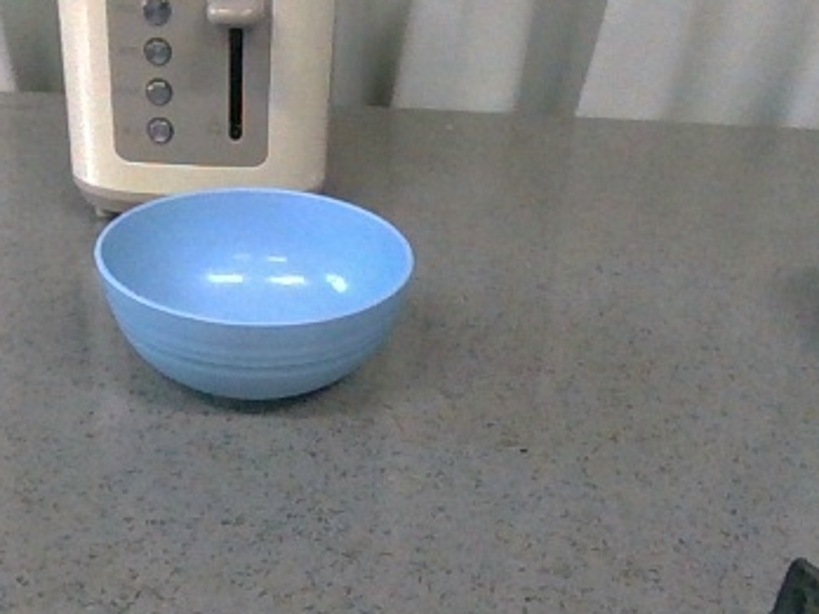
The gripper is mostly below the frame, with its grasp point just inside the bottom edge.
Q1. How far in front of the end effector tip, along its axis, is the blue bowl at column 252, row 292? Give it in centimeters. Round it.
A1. 35 cm.

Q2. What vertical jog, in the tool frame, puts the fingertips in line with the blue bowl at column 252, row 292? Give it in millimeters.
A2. Move 117 mm down.

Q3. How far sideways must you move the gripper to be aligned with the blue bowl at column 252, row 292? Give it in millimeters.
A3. Looks like 25 mm to the left.

